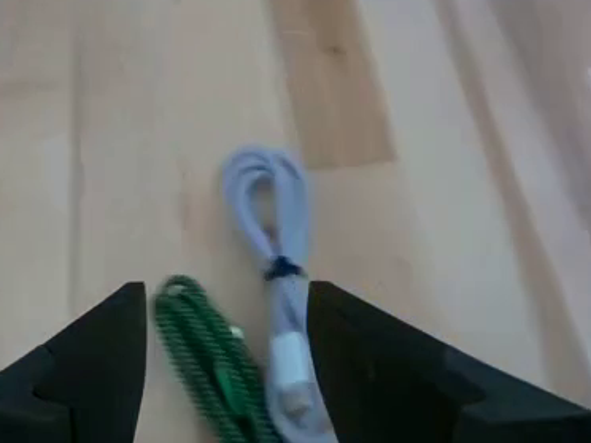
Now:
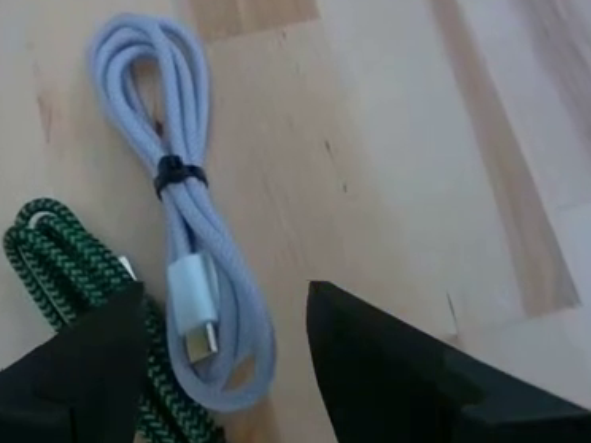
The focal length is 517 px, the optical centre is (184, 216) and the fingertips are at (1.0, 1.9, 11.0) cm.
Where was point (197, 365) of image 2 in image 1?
[292, 415]
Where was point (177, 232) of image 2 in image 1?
[280, 313]
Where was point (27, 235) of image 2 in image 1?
[169, 301]
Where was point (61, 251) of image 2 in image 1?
[192, 316]
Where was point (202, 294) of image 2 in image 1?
[299, 362]
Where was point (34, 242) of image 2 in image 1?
[173, 307]
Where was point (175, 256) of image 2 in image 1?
[278, 331]
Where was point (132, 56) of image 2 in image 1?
[255, 177]
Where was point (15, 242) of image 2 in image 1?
[158, 305]
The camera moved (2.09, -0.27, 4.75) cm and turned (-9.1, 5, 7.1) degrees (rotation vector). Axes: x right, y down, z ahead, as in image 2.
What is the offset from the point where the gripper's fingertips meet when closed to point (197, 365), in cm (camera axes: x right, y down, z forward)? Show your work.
Match in image 1: (292, 415)
Lens distortion: small
Without the rotation = (292, 415) rotated by (9.1, -5, -7.1) degrees = (259, 312)
Parallax in x = 259 − 197 = 62 px
Pixels from centre = 259 − 184 = 75 px
Depth = (focal length × move right − pixels from centre × move ahead) / parallax = (517 × 2.09 − 75 × 4.75) / 62 = (1080.53 − 356.25) / 62 = 724.28 / 62 = 11.7 cm
Right of the camera = (x − centre x) × depth / focal length = (197 − 184) × 11.7 / 517 = 0.3 cm
Down from the camera = (y − centre y) × depth / focal length = (365 − 216) × 11.7 / 517 = 3.4 cm
From the fingertips = (right, down, depth) − fingertips = (0.3, 3.4, 11.7) − (1.0, 1.9, 11.0) = (-0.7, 1.5, 0.7) cm
Between the fingers? maybe
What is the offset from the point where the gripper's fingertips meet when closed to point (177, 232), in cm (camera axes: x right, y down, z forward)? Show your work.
Match in image 1: (280, 313)
Lens distortion: small
Without the rotation = (280, 313) rotated by (9.1, -5, -7.1) degrees = (239, 220)
Parallax in x = 239 − 177 = 62 px
Pixels from centre = 239 − 184 = 55 px
Depth = (focal length × move right − pixels from centre × move ahead) / parallax = (517 × 2.09 − 55 × 4.75) / 62 = (1080.53 − 261.25) / 62 = 819.28 / 62 = 13.2 cm
Right of the camera = (x − centre x) × depth / focal length = (177 − 184) × 13.2 / 517 = -0.2 cm
Down from the camera = (y − centre y) × depth / focal length = (232 − 216) × 13.2 / 517 = 0.4 cm
From the fingertips = (right, down, depth) − fingertips = (-0.2, 0.4, 13.2) − (1.0, 1.9, 11.0) = (-1.2, -1.5, 2.2) cm
Between the fingers? no
